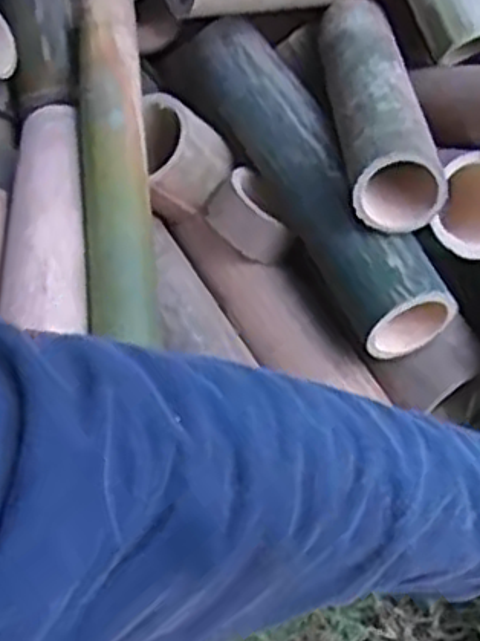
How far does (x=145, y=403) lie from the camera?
276mm

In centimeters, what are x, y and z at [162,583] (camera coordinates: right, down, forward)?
(-2.3, 7.9, 28.1)

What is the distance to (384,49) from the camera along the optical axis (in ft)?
2.010

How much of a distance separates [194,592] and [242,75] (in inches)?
17.53

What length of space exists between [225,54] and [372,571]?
0.440 metres

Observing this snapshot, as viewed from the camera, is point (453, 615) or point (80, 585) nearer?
point (80, 585)

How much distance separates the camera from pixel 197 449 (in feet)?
0.930

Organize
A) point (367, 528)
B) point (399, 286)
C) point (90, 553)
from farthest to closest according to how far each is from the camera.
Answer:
point (399, 286) > point (367, 528) > point (90, 553)

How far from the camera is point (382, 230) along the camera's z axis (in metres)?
0.558

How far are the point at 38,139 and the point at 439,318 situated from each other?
288mm

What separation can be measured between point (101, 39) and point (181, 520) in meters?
0.433

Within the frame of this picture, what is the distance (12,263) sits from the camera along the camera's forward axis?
601mm

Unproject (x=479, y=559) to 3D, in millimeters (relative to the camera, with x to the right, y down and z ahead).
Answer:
(92, 92, 356)

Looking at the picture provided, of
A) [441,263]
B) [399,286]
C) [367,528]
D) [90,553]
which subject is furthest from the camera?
[441,263]

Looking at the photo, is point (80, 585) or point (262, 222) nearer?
point (80, 585)

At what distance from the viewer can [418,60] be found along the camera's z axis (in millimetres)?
662

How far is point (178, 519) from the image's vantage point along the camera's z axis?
0.915ft

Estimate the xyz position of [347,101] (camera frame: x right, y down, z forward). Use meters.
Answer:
(0.067, -0.135, 0.587)

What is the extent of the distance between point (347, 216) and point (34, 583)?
0.379 meters

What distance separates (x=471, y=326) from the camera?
1.943 ft

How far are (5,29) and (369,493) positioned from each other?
1.582 feet

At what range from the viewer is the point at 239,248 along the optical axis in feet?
2.151

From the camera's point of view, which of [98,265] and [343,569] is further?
[98,265]
